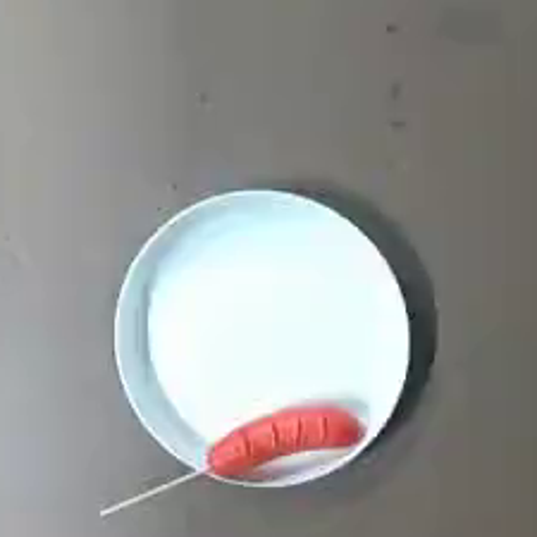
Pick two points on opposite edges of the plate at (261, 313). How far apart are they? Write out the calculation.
True size ≈ 18.7 cm
Opposite edges: (262, 189), (262, 485)
Size in pixels = 485 - 189 = 296 px
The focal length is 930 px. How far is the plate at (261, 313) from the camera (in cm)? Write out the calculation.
Distance from the camera = focal length · true size / size in pixels = 930 · 18.7 / 296 = 58.8 cm
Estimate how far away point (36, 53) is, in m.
0.57
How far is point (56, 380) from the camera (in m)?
0.60
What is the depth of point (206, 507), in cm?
61.3
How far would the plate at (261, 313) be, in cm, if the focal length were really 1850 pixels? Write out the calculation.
Distance from the camera = focal length · true size / size in pixels = 1850 · 18.7 / 296 = 116.9 cm
